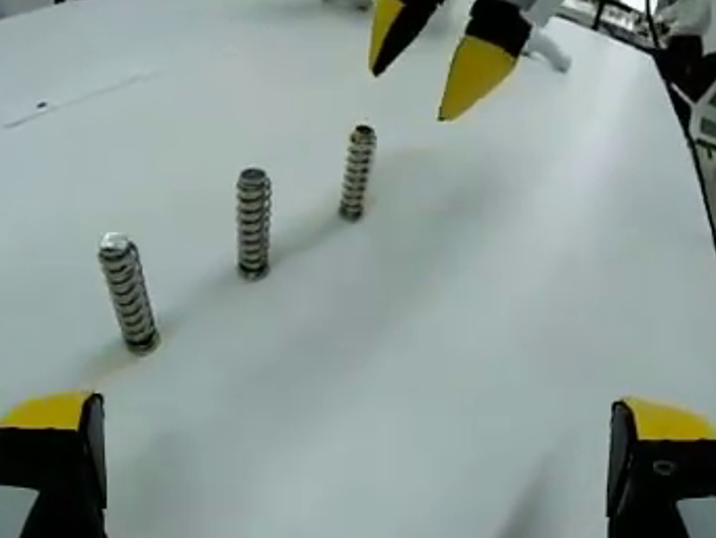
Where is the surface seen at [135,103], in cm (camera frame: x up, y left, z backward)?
(14.6, 20.8, -35.0)

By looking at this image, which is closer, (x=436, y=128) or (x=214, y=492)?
(x=214, y=492)

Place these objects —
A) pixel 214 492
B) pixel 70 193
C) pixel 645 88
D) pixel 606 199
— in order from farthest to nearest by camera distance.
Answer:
pixel 645 88
pixel 606 199
pixel 70 193
pixel 214 492

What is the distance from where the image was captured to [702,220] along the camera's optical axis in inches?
13.56

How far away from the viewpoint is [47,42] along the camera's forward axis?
47.3 cm

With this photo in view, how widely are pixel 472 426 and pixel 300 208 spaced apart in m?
0.165

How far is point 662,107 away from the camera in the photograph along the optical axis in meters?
0.669

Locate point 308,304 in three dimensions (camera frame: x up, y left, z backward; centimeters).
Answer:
(-1.8, 2.4, -21.4)

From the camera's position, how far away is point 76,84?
0.367 m

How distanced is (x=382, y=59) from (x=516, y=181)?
167 millimetres

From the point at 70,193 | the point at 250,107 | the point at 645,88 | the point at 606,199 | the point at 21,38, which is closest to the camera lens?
the point at 70,193

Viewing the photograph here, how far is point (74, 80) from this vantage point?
0.378m

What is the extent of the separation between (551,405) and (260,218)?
160 millimetres

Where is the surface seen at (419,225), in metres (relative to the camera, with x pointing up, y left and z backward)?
(0.027, -0.039, -0.275)

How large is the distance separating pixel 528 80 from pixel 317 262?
1.736 ft

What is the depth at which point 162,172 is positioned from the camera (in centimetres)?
27.7

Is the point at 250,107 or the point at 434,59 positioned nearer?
the point at 250,107

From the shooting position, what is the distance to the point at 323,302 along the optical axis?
21.6 centimetres

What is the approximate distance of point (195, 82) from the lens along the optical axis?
39.8 cm

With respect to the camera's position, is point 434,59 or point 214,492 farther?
point 434,59

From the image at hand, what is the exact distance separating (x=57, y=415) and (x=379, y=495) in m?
0.114

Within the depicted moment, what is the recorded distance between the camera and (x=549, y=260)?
0.265 metres

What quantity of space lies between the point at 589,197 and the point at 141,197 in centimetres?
34.5
